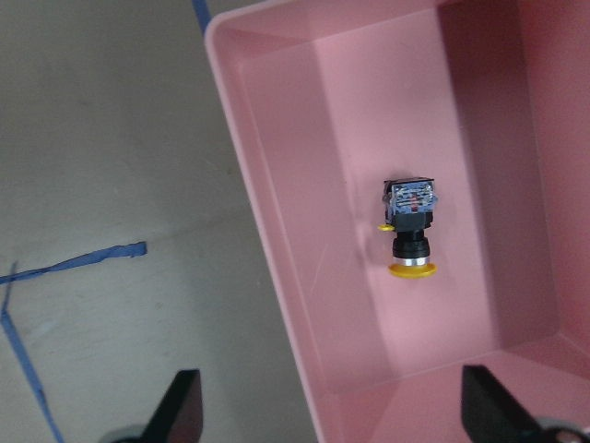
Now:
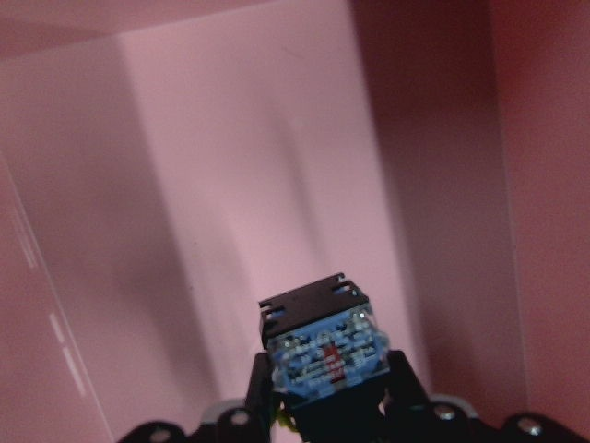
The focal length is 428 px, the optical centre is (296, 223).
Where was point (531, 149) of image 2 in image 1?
[546, 94]
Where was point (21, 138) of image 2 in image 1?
[260, 100]
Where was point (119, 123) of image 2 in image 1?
[311, 89]
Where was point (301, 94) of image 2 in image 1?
[410, 69]
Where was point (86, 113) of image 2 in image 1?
[294, 85]
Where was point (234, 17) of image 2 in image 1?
[374, 28]
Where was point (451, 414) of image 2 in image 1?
on the gripper
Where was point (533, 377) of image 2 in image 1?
[553, 242]
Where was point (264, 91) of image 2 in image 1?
[389, 68]
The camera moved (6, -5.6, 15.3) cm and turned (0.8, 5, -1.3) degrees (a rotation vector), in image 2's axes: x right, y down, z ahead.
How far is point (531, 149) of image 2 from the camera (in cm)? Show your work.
Same point in image 1: (546, 94)
Lens distortion: small
Corrected for the turn = (546, 94) rotated by (-0.8, -5, 1.3) degrees = (500, 111)
Parallax in y = 111 - 149 = -38 px
Pixels from centre = 111 - 223 = -112 px
Depth = (focal length · move down - pixels from centre · move ahead) / parallax = (428 · (-5.6) - (-112) · 15.3) / (-38) = (-2396.8 - (-1713.6)) / (-38) = -683.2 / (-38) = 18.0 cm
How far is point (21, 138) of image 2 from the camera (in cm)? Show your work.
Same point in image 1: (260, 100)
Lens distortion: small
Corrected for the turn = (260, 100) rotated by (-0.8, -5, 1.3) degrees = (225, 104)
Parallax in x = 225 - 21 = 204 px
Pixels from centre = 225 - 296 = -71 px
Depth = (focal length · move right - pixels from centre · move ahead) / parallax = (428 · 6 - (-71) · 15.3) / 204 = (2568 - (-1086.3)) / 204 = 3654.3 / 204 = 17.9 cm
